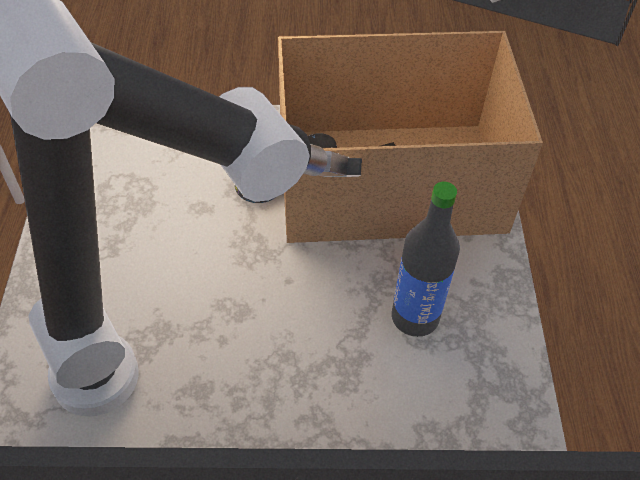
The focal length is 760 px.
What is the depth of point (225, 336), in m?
1.163
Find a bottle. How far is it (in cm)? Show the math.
Location: (427, 266)
Edge pixels: (403, 252), (455, 265)
Apparent span = √((455 − 403)² + (265 − 252)²) = 54 px
Physical span ≈ 7.3 cm
Depth = focal length × physical span ÷ apparent span = 760 × 7.3 ÷ 54 = 102.7 cm
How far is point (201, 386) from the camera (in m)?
1.112
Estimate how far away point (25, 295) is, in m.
1.199
